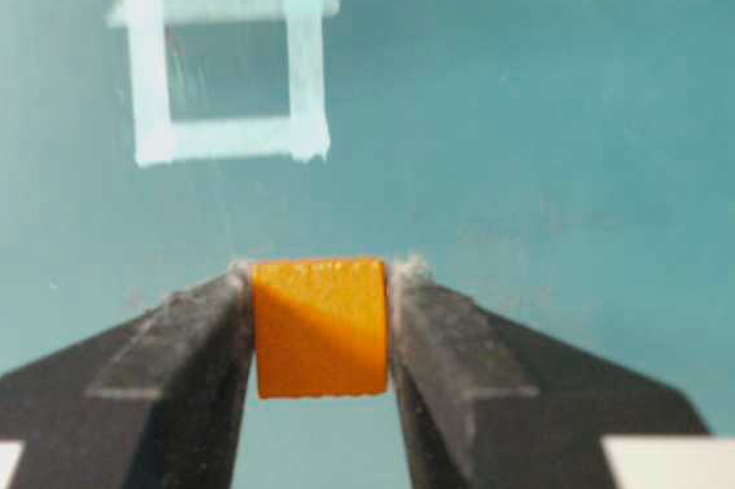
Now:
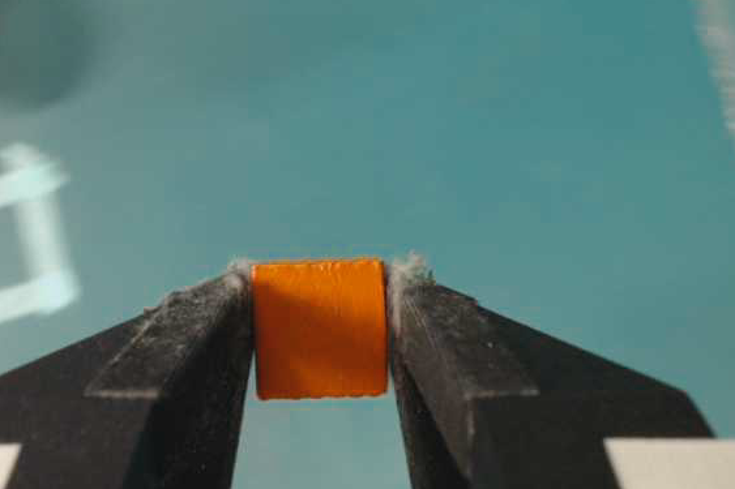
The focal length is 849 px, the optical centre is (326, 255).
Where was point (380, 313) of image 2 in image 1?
moved
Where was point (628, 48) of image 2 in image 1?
out of view
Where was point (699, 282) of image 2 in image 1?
out of view
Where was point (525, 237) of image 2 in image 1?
out of view
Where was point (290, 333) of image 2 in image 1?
moved
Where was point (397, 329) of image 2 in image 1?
moved
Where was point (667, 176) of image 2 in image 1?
out of view
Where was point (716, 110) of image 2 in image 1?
out of view
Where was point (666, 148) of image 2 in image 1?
out of view
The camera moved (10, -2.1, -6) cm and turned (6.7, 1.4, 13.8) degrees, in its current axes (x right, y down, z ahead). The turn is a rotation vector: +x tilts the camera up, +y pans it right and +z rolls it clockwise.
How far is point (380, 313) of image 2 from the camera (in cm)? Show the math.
Match in image 1: it moved, so can't triangulate
Depth by eye ≈ 13.9 cm
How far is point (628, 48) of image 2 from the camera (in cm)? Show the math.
Match in image 1: out of view, so can't triangulate
Depth by eye ≈ 37.1 cm
